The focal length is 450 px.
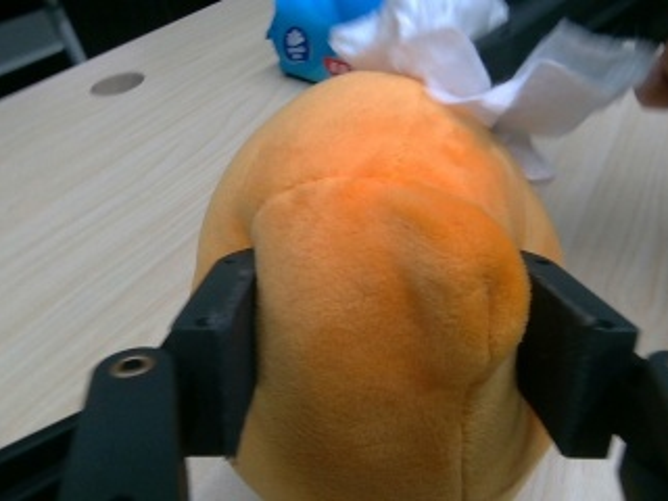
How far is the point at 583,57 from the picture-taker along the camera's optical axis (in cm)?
10.6

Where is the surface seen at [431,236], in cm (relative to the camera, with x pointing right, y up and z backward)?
(1.5, 0.2, -7.2)

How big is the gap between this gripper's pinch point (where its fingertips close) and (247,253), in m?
0.036

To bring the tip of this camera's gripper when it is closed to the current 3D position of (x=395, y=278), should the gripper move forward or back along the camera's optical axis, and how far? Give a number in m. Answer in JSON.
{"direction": "back", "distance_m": 0.040}

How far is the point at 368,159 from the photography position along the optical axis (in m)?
0.083

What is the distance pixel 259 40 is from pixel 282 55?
0.352 feet

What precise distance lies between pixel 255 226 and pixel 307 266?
0.057 feet

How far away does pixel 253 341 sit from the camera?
82 millimetres

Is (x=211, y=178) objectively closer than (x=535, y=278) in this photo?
No

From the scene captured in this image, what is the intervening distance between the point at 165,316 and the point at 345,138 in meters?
0.165

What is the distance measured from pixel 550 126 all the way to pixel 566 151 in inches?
7.51

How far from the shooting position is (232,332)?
0.234 ft

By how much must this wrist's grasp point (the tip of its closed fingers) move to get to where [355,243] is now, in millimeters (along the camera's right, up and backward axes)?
(-7, 9, 38)

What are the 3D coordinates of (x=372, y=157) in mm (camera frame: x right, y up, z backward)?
(7, 17, -83)

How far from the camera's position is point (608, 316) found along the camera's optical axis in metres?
0.071

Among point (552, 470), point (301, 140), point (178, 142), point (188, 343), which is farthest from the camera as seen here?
point (178, 142)

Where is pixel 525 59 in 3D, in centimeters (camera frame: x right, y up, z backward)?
(4.7, 4.7, -11.0)

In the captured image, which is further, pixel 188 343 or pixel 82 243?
pixel 82 243

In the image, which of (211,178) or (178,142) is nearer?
(211,178)

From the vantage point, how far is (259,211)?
0.289ft

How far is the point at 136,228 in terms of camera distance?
27.0 cm

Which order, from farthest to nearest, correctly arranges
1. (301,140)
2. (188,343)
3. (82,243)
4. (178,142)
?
(178,142), (82,243), (301,140), (188,343)

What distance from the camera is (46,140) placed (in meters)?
0.359

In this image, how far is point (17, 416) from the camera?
190 millimetres

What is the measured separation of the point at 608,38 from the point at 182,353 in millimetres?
120

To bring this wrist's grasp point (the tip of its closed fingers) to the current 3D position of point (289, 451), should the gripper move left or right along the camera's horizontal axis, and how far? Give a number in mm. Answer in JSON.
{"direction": "left", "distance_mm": 19}

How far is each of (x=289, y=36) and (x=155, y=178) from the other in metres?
0.161
